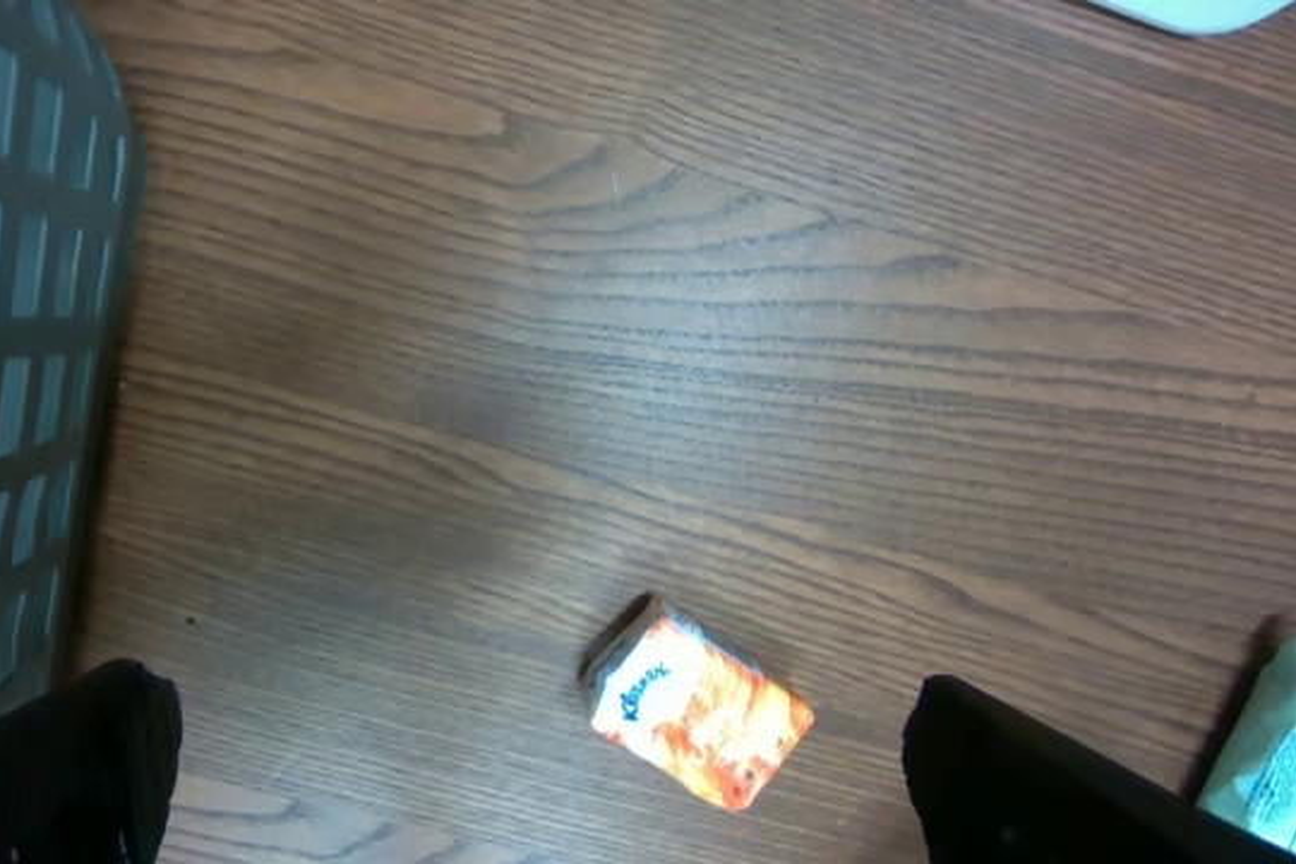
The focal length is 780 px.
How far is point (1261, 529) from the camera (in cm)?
32.7
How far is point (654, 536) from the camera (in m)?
0.31
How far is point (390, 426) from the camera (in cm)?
30.2
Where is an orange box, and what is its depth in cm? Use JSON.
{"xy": [687, 706], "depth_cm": 29.4}
